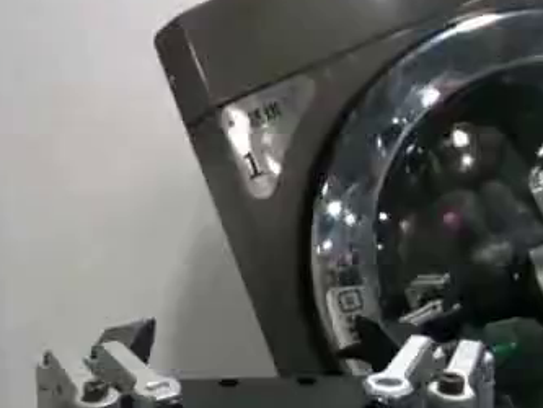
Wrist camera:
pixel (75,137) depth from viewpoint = 147 cm
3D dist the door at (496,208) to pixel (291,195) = 23 cm
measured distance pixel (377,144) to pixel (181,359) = 97 cm
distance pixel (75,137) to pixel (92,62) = 22 cm
